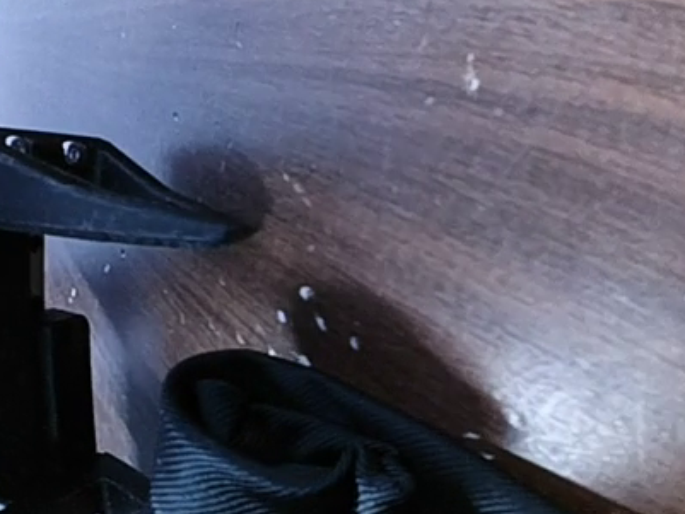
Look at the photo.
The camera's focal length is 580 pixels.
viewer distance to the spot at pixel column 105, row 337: 21.1 centimetres
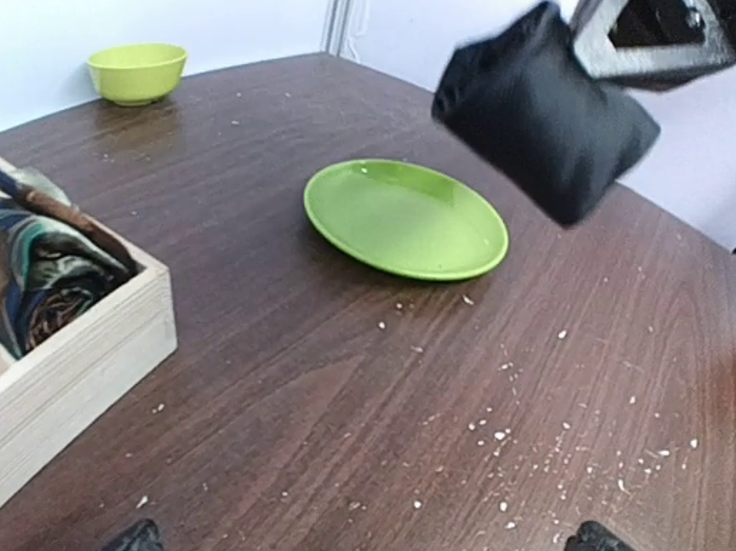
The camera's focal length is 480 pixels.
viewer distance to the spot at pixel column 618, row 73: 15.0 centimetres
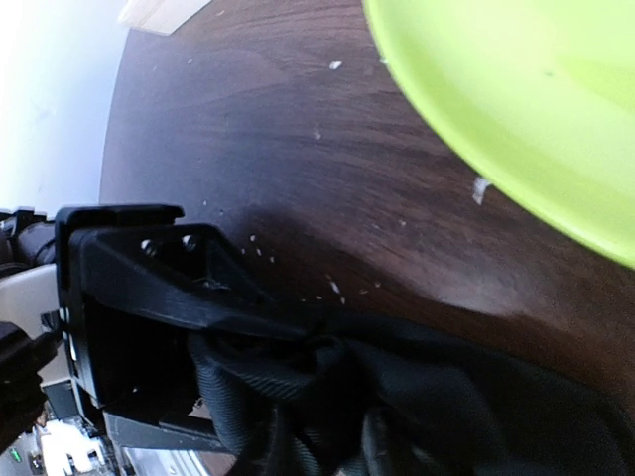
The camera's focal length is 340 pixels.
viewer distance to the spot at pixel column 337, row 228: 10.7 centimetres
